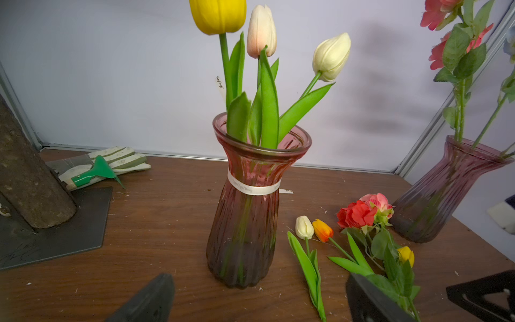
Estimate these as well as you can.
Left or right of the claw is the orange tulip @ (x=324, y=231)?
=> right
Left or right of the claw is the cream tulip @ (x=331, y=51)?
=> right
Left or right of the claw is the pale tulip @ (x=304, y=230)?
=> right
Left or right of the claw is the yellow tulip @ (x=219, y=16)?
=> left
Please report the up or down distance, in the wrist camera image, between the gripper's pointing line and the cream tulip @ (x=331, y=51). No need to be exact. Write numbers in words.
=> eleven centimetres up
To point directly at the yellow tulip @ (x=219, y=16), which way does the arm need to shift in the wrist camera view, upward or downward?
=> up
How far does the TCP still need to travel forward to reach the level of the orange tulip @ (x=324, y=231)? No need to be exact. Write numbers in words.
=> twenty-one centimetres
